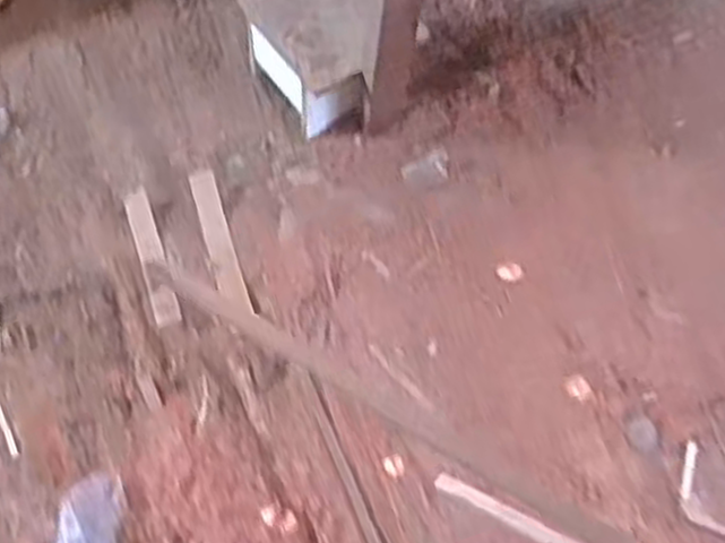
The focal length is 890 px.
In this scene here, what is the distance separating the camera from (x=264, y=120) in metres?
1.796

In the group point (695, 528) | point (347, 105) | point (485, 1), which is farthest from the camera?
point (485, 1)

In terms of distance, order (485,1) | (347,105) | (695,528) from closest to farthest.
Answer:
(695,528), (347,105), (485,1)

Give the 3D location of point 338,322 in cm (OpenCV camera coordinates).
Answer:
(-4.6, 9.3, 165.2)

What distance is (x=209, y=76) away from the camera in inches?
72.92

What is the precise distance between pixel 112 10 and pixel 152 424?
0.942m

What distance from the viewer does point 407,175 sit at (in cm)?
179.2

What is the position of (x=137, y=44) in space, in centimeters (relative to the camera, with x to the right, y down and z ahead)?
(-49.1, -49.4, 188.7)

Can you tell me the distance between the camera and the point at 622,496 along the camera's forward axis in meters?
1.539

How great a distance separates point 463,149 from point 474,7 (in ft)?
1.140

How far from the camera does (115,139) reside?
1794mm

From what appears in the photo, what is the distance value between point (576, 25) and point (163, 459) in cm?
128.0

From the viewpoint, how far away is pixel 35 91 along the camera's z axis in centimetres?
183.6

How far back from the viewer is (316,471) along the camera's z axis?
5.040ft

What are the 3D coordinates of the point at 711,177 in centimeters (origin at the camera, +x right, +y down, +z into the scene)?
(67.9, -18.7, 178.9)

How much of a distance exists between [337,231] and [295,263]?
0.340ft

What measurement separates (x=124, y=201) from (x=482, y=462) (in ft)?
2.736

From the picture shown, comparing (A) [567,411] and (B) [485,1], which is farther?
(B) [485,1]

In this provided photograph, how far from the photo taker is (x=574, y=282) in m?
1.686

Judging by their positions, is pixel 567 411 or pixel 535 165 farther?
pixel 535 165

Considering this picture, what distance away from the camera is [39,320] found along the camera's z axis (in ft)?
5.345

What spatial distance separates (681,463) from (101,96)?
131.8cm
